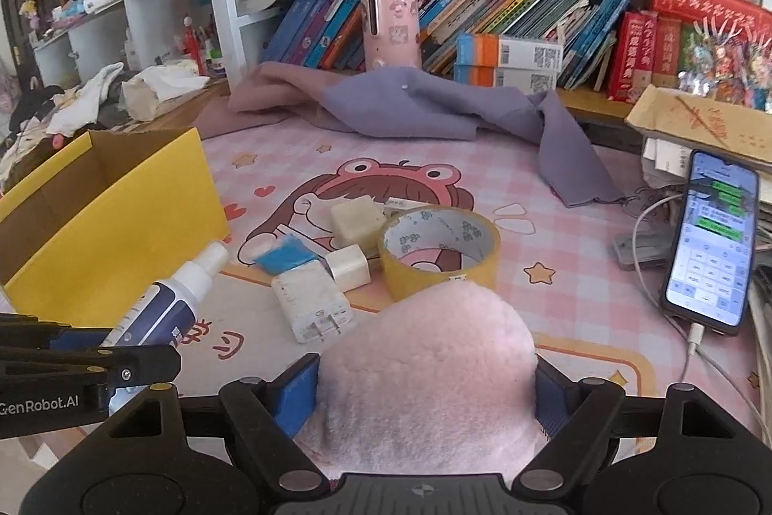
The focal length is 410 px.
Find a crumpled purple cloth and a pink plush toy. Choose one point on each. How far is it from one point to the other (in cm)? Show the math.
Crumpled purple cloth: at (434, 109), depth ≈ 50.5 cm
Pink plush toy: at (434, 365), depth ≈ 11.6 cm
Offset across the image ≈ 22.9 cm
Depth offset = 50.5 − 11.6 = 38.9 cm
Distance = √(offset across the image² + depth offset²) = √(22.9² + 38.9²) = 45.1 cm
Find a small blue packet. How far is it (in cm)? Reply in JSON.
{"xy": [284, 252], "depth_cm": 34.1}
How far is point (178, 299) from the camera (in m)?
0.188
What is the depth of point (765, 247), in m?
0.261
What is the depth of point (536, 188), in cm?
42.8
